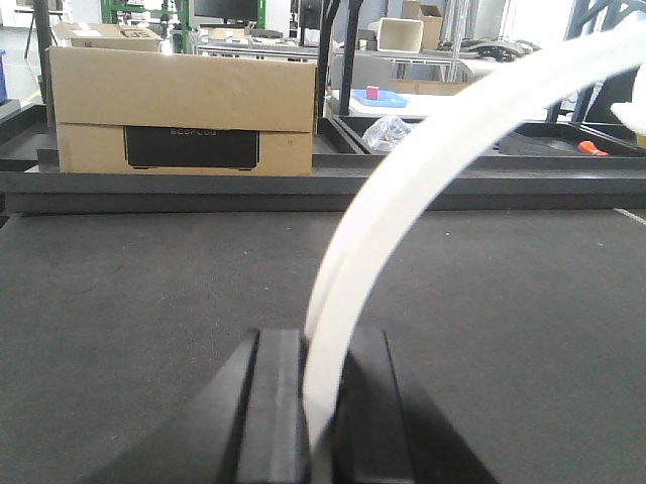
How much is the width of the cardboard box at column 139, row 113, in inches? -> around 8.3 in
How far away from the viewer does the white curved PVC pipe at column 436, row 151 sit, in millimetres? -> around 87 mm
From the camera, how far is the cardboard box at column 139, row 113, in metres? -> around 0.878 m
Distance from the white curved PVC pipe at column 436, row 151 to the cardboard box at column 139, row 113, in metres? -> around 0.872 m
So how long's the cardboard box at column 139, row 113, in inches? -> around 17.4 in
